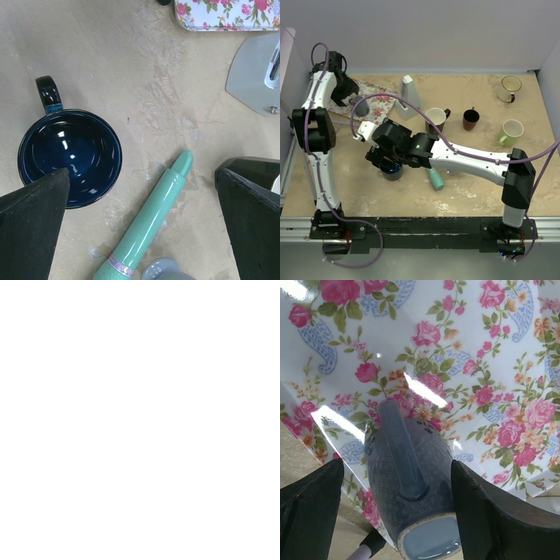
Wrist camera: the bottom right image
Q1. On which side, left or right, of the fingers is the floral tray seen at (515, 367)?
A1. Right.

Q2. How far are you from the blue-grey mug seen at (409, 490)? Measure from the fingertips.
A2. 1.9 cm.

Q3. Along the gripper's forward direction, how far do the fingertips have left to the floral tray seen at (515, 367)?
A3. 8.9 cm.

